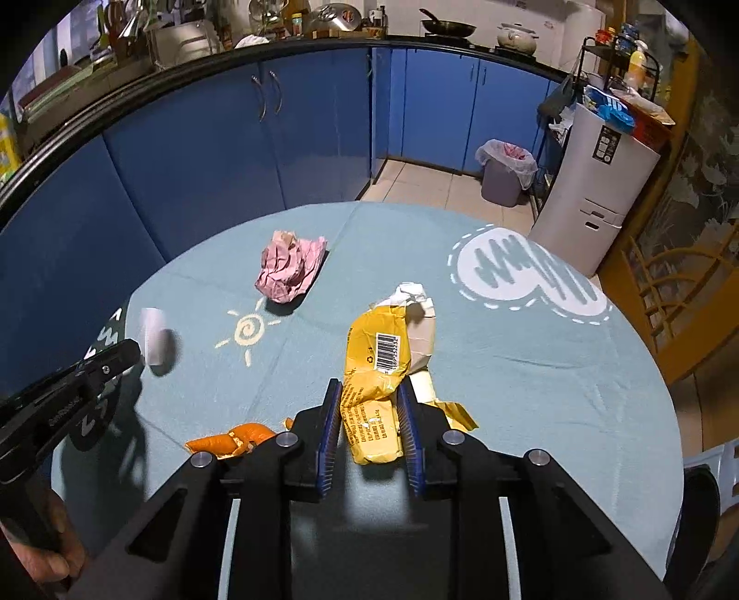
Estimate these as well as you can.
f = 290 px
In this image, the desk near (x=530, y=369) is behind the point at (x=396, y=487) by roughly 0.037 metres.
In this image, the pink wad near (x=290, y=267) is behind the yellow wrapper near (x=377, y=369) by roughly 0.070 metres.
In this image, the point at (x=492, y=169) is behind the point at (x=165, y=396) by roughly 1.053 metres.
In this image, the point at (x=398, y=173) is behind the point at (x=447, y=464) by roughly 1.417 metres.
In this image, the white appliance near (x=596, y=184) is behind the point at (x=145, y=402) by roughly 0.555 metres.
